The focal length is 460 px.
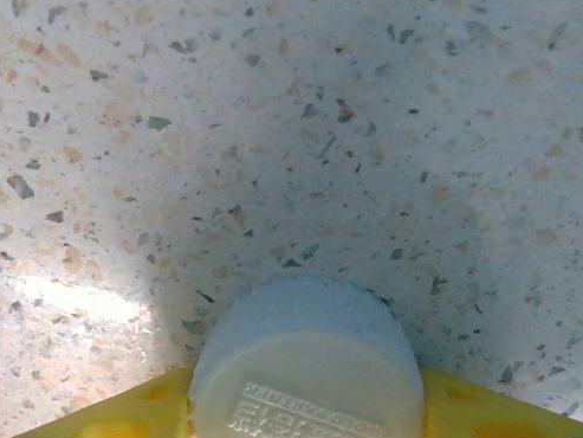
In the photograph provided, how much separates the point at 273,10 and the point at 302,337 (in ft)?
0.166

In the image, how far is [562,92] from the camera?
0.071m

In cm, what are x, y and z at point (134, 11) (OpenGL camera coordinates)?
(-2.4, 3.2, -7.1)

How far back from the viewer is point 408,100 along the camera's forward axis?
0.073m

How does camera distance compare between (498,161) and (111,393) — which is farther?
(111,393)

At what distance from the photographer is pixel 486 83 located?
0.235 feet

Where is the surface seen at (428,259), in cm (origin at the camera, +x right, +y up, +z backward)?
(2.5, -0.7, -8.2)

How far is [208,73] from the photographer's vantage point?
7.4cm

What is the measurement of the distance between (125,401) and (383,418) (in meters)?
0.043

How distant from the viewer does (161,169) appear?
80mm

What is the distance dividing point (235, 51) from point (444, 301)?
0.186 ft

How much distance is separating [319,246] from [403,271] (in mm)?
16

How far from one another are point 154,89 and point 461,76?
0.160ft

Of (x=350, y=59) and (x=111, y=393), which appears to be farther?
(x=111, y=393)

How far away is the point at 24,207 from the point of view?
0.275 ft

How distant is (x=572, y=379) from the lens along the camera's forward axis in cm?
8.9

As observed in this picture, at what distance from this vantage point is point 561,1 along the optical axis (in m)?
0.067

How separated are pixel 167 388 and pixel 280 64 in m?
0.058

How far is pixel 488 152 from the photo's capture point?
0.075 m

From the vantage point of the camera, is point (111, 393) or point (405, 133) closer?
point (405, 133)

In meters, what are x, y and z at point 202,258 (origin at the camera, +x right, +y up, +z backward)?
(-0.016, -0.007, -0.085)
